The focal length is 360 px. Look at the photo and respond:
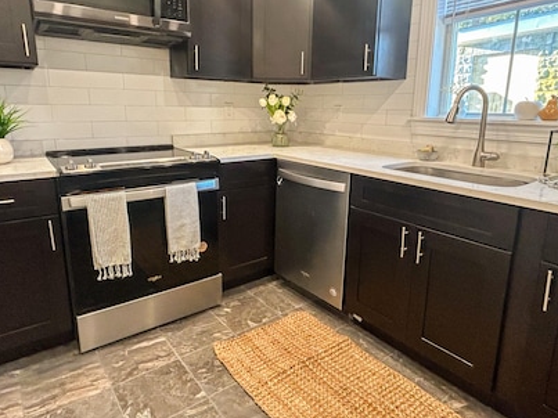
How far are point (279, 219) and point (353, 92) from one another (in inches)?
43.2

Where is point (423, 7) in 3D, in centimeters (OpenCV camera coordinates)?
(89, -124, 212)

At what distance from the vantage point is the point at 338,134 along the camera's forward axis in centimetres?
278

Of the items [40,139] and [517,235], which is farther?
[40,139]

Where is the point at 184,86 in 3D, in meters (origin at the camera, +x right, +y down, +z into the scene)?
(-0.68, -0.89, 2.55)

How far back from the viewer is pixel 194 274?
2.21 metres

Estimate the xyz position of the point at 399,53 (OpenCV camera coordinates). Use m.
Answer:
(0.76, -0.98, 2.19)

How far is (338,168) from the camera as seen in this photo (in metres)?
1.99

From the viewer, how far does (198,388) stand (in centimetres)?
171

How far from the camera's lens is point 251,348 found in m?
1.98

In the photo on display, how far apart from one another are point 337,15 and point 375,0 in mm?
278

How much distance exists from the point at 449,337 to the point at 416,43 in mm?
1698

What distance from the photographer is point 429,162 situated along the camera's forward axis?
2172mm

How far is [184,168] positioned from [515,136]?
1.78 metres

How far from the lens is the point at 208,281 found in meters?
2.28

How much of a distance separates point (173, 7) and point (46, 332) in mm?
1836

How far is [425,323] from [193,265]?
1.30 meters

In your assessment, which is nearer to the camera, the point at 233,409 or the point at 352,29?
the point at 233,409

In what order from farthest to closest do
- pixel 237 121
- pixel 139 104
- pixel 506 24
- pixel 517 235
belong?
1. pixel 237 121
2. pixel 139 104
3. pixel 506 24
4. pixel 517 235

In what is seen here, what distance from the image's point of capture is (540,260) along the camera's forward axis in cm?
131

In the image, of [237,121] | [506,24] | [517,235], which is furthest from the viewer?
[237,121]

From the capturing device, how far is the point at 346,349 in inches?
77.7

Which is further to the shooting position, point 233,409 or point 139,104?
point 139,104
